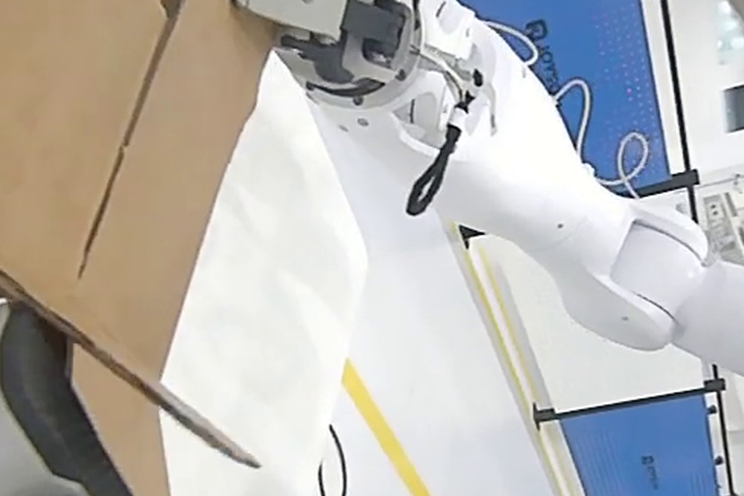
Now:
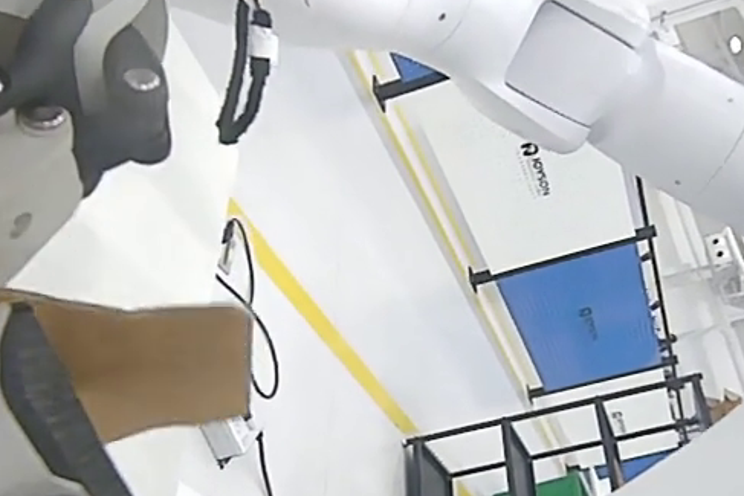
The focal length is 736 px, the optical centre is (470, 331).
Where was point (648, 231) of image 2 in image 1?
[716, 383]
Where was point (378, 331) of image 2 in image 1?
[442, 457]
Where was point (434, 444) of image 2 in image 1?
out of view
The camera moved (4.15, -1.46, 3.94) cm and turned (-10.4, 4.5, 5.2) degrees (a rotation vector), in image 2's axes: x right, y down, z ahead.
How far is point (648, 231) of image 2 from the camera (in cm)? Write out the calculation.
In image 1: (716, 383)
Lens distortion: small
Corrected for the turn = (716, 383) rotated by (10.4, -4.5, -5.2) degrees = (652, 230)
Shift in x = 652 - 648 = 4 px, too small to triangulate
Depth by eye: about 392.9 cm
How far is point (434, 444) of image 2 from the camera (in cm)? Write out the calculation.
In image 1: out of view, so can't triangulate
Depth by eye: about 284.8 cm
